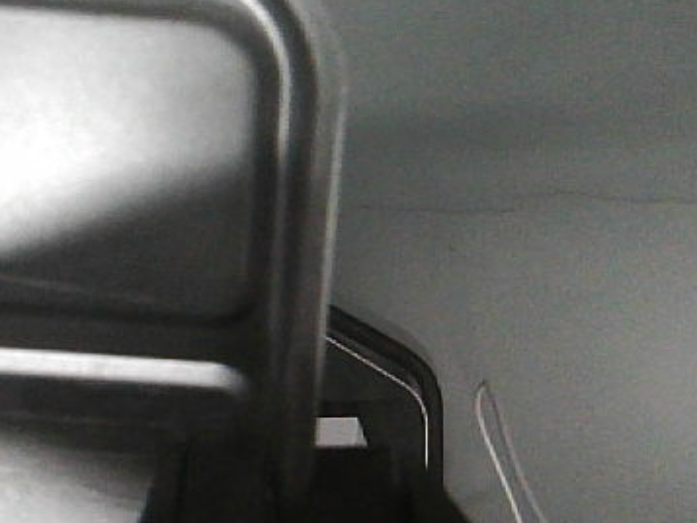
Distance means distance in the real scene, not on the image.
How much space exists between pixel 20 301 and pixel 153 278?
1.6 centimetres

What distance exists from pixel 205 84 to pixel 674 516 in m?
1.011

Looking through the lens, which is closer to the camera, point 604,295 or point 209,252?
point 209,252

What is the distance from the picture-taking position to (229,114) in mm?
113

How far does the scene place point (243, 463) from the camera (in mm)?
94

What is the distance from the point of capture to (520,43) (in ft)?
3.130

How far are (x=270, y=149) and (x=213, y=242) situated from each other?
0.044ft

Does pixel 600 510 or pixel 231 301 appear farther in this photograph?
pixel 600 510

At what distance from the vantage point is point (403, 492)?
9.6 centimetres

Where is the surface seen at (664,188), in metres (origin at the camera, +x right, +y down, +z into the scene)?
(0.312, -0.073, 0.988)

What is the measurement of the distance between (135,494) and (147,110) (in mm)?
47

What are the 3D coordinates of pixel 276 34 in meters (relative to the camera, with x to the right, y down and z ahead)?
(-0.008, -0.026, 0.109)

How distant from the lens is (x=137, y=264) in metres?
0.116

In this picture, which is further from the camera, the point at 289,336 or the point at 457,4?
the point at 457,4

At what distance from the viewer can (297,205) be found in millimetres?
113

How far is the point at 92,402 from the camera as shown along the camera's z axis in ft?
0.379

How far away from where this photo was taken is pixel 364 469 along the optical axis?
4.04 inches

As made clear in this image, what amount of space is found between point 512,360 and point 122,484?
89.7 cm

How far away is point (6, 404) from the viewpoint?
11.4cm

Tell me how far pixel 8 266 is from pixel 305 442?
1.61 inches

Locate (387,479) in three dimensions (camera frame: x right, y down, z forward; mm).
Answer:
(4, 22, 98)
